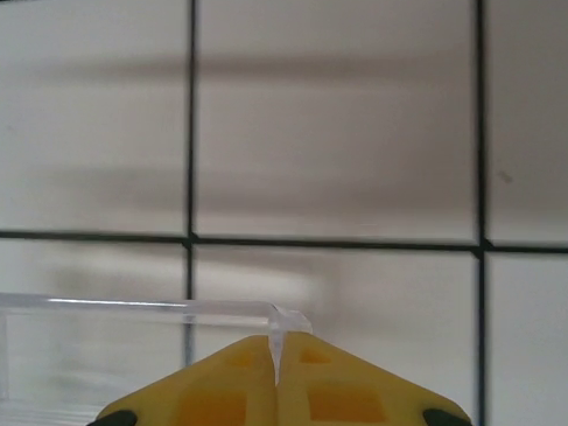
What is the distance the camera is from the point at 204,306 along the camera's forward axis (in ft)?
0.55

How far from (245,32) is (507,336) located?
0.14 m

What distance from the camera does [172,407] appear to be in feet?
0.22

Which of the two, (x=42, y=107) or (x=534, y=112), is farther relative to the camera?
(x=42, y=107)

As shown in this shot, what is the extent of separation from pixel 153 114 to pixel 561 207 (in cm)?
14.2

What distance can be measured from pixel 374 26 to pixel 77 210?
0.430ft

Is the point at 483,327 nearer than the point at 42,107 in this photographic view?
Yes

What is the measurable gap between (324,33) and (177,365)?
5.15 inches

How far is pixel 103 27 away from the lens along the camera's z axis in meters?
0.18

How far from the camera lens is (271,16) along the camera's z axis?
6.36 inches

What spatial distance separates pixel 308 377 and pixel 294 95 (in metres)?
0.11

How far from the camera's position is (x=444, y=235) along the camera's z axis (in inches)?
5.94

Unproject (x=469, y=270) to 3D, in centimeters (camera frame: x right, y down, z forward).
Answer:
(5.9, 1.8, 15.0)

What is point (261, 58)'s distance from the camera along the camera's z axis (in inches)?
6.40

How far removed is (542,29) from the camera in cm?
14.3

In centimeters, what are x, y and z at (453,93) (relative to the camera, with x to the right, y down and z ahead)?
(5.5, -3.9, 14.9)

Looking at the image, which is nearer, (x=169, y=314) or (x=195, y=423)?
(x=195, y=423)

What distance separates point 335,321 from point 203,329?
4.8 centimetres

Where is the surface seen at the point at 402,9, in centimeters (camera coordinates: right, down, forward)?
(4.0, -6.8, 15.2)

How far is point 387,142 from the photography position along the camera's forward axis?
0.15 meters

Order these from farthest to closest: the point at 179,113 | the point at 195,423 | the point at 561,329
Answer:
the point at 179,113 → the point at 561,329 → the point at 195,423

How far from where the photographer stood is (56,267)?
0.18 metres

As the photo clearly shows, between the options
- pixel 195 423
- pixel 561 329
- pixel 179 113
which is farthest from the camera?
pixel 179 113
